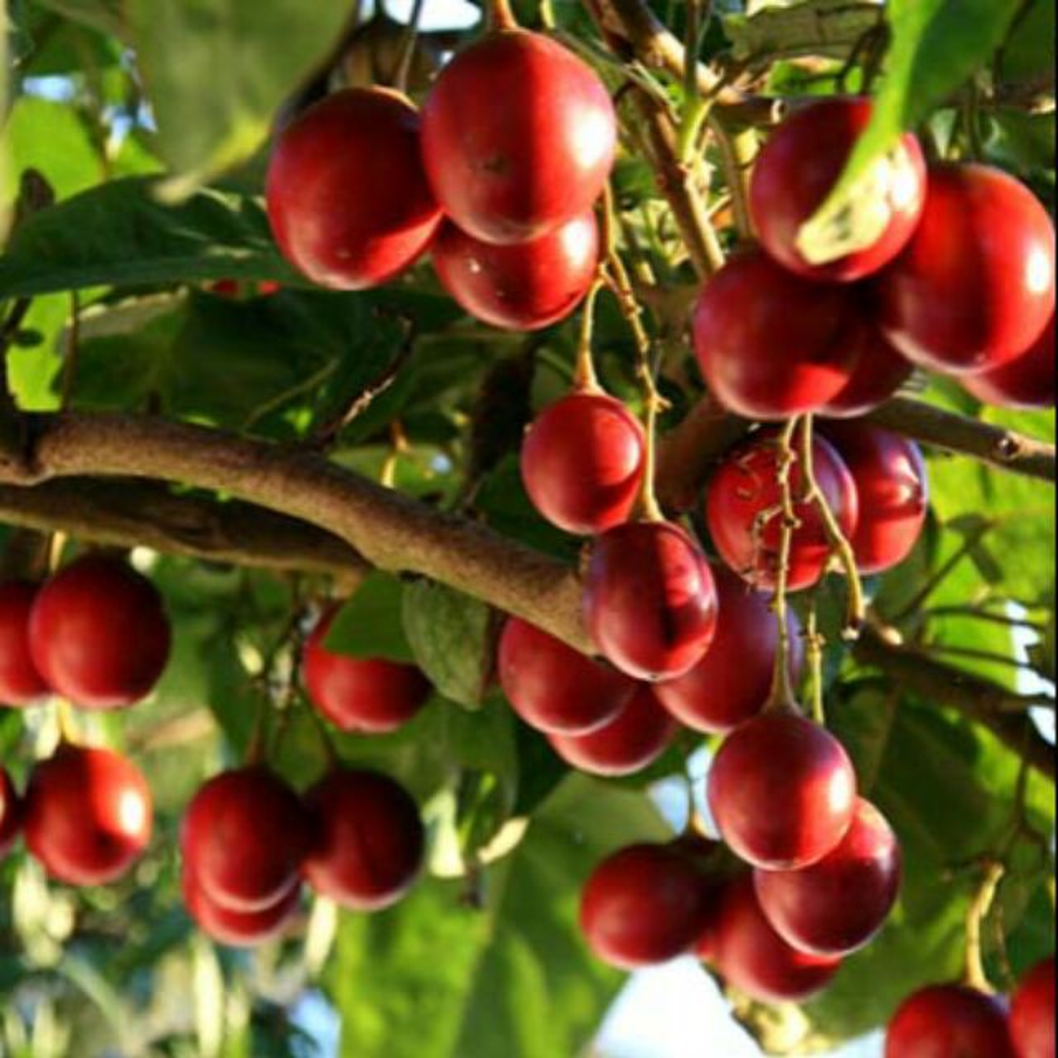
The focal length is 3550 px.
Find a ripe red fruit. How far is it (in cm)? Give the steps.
Position in the image: (518, 138)
Opposite edges: (501, 243), (533, 33)
Apparent size = √((533 − 501)² + (243 − 33)²) = 212 px
Physical size ≈ 5.5 cm
Depth = focal length × physical size / apparent size = 3550 × 5.5 / 212 = 92.1 cm
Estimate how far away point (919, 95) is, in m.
0.800
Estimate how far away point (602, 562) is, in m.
1.040
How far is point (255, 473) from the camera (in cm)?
115.7
